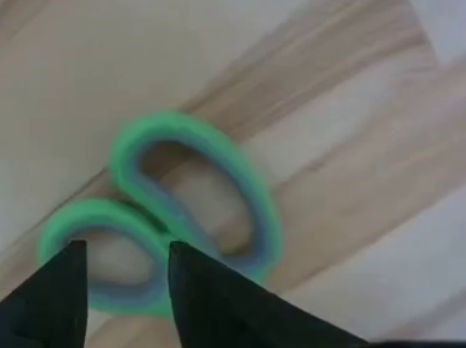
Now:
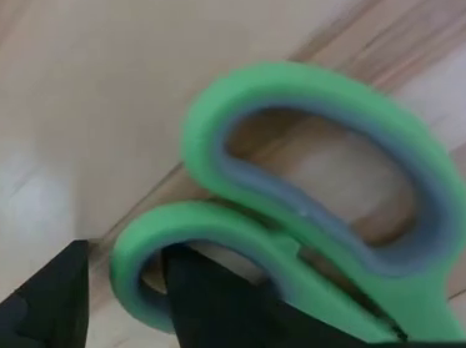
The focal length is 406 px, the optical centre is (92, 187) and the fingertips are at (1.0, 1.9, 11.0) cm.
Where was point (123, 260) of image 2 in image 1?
[48, 236]
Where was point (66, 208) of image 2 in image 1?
[5, 201]
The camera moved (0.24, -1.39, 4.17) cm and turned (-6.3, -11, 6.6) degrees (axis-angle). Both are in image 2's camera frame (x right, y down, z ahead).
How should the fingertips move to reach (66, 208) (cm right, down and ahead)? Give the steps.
Same point in image 1: (5, 201)
Lens distortion: small
With the camera's turn undone = (5, 201) rotated by (6.3, 11, -6.6) degrees = (84, 162)
Disparity in y = 162 - 208 = -46 px
Pixels from centre = 162 - 187 = -25 px
Depth = (focal length × move down - pixels from centre × move ahead) / disparity = (406 × (-1.39) - (-25) × 4.17) / (-46) = (-564.34 - (-104.25)) / (-46) = -460.09 / (-46) = 10.0 cm
Right of the camera = (x - centre x) × depth / focal length = (66 - 92) × 10.0 / 406 = -0.6 cm
Down from the camera = (y - centre y) × depth / focal length = (208 - 187) × 10.0 / 406 = 0.5 cm
Offset = (right, down, depth) - fingertips = (-0.6, 0.5, 10.0) - (1.0, 1.9, 11.0) = (-1.6, -1.4, -1.0) cm
Between the fingers? maybe
